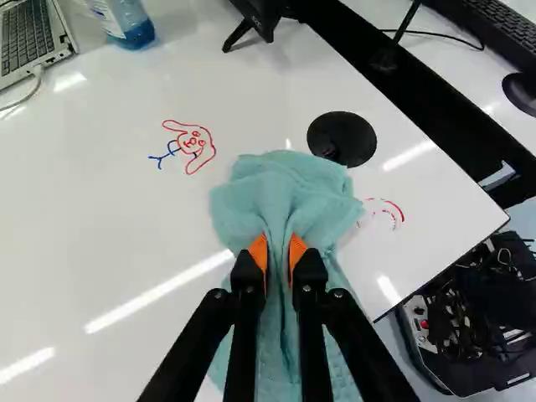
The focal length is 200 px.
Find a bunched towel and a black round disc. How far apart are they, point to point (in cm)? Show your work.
Bunched towel: at (285, 188), depth: about 19.9 cm
Black round disc: at (342, 138), depth: about 25.8 cm
Offset across the image: about 10.4 cm
Depth offset = 25.8 - 19.9 = 5.9 cm
Total distance = sqrt(offset across the image^2 + depth offset^2) = sqrt(10.4^2 + 5.9^2) = 12.0 cm
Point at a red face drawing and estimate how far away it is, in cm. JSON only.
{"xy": [192, 144], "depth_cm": 26.5}
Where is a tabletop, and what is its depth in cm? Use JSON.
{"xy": [109, 235], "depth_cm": 22.5}
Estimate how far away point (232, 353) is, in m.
0.091
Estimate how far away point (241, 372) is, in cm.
8.4
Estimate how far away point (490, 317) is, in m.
0.673
